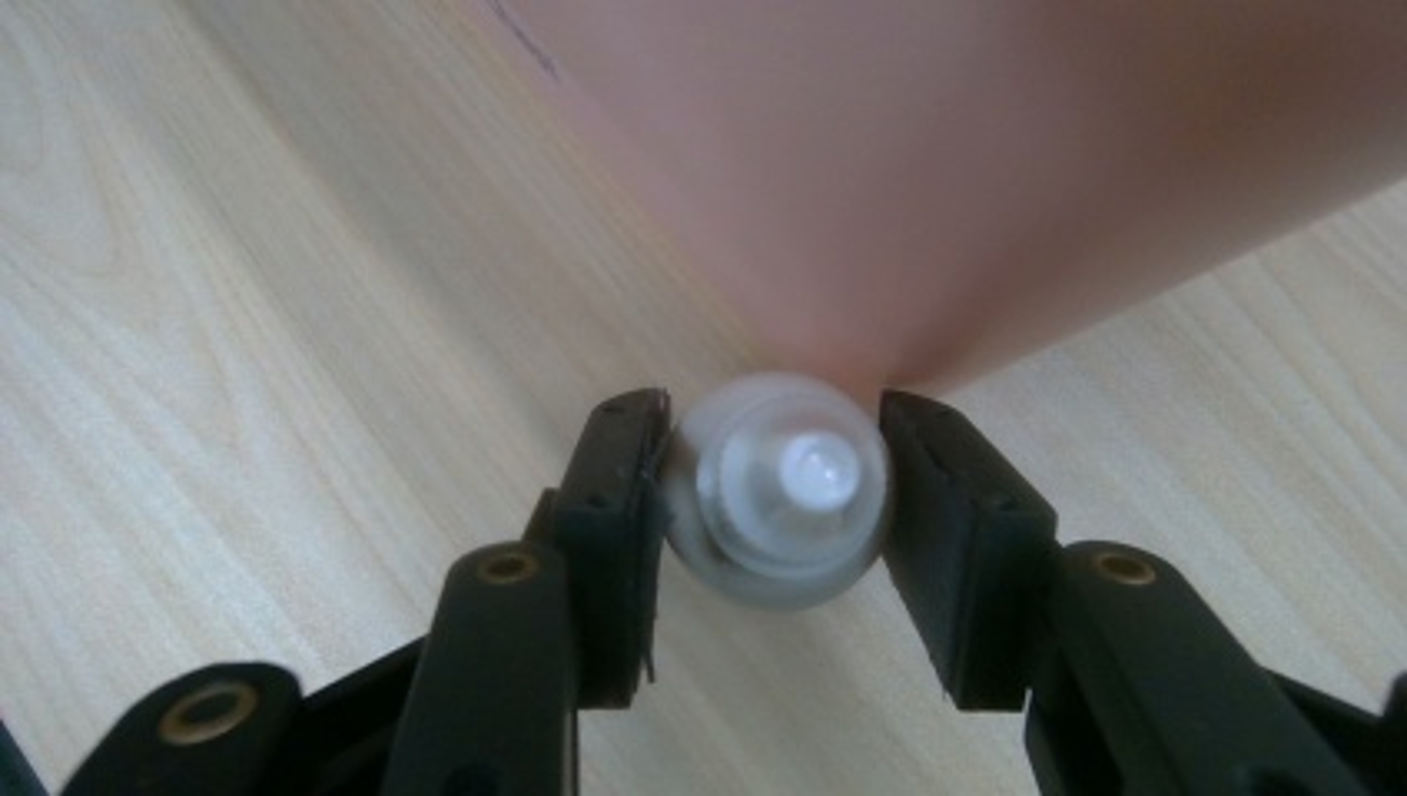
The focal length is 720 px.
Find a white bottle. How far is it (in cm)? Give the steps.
Position in the image: (774, 479)
Edge pixels: (774, 376), (774, 608)
Size in the image = 608 - 376 = 232 px
True size ≈ 2.8 cm
Depth = focal length * true size / size in the image = 720 * 2.8 / 232 = 8.7 cm
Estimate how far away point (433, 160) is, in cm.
15.1
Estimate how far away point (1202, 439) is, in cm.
14.3
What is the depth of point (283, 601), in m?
0.138
